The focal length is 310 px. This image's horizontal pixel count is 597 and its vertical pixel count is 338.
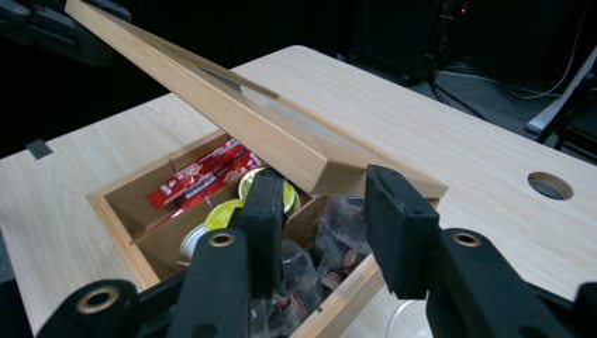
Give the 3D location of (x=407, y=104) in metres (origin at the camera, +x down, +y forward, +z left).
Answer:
(-0.109, 0.524, -0.188)

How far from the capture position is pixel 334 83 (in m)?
0.576

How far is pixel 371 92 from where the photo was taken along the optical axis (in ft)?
1.819

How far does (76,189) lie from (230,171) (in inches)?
8.97

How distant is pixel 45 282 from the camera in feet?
0.968

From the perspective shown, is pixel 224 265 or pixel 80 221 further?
pixel 80 221

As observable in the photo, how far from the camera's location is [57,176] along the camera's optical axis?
398 mm

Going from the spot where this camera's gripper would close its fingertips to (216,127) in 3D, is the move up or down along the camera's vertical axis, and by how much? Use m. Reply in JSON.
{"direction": "up", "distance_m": 0.070}

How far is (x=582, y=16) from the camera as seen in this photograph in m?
1.535

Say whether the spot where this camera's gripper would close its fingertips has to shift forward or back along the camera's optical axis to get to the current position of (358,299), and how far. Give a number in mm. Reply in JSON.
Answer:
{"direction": "forward", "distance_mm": 124}

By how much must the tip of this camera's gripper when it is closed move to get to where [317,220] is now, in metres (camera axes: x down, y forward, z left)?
(0.043, 0.184, -0.010)

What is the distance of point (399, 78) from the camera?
5.902 ft

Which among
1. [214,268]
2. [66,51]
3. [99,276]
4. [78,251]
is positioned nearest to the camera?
[214,268]

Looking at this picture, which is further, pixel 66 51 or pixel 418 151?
pixel 418 151

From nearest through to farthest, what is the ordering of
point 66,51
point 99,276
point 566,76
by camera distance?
point 66,51
point 99,276
point 566,76

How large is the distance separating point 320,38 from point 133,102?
3.995ft

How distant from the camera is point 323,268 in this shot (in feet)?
0.865

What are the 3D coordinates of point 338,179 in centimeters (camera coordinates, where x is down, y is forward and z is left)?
(0.3, 9.6, -1.3)

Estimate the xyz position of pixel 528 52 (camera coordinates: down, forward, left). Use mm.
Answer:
(-569, 1491, -1133)

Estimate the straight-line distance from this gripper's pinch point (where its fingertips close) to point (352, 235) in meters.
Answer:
0.156

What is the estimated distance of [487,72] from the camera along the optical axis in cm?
195.0

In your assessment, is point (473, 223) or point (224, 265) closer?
point (224, 265)

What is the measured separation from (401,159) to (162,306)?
399mm

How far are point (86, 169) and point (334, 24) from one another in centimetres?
160.6

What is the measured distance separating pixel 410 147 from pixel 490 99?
1639mm

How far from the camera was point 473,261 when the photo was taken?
2.38 inches

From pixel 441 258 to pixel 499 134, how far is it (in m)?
0.492
